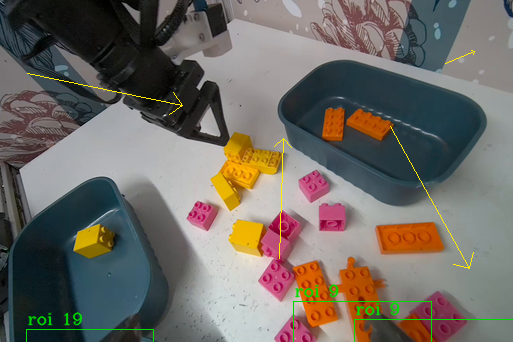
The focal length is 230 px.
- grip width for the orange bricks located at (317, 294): 3 cm
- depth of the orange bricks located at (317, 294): 26 cm
